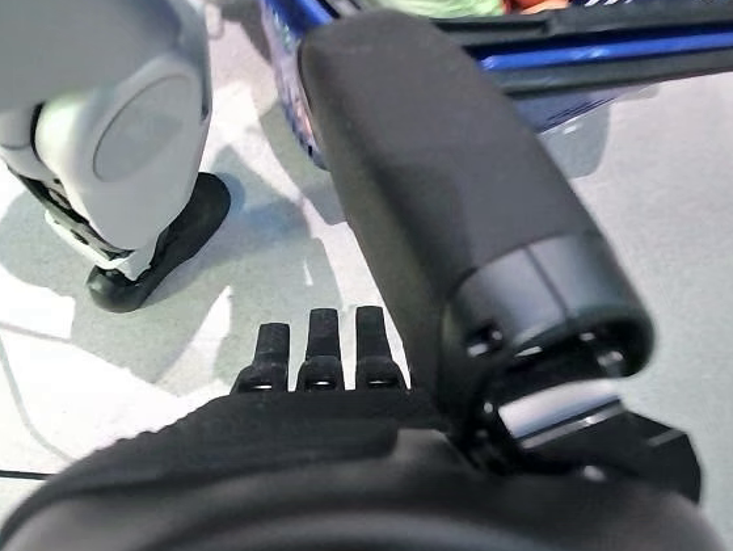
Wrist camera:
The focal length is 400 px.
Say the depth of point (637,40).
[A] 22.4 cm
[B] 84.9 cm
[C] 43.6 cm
A

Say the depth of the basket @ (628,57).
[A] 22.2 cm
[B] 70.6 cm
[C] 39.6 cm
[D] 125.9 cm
A

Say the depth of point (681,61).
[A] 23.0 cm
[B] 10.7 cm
A

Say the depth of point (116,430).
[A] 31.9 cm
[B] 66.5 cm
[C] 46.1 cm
C

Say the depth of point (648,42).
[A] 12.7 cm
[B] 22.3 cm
B

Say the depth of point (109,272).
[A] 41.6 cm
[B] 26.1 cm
A

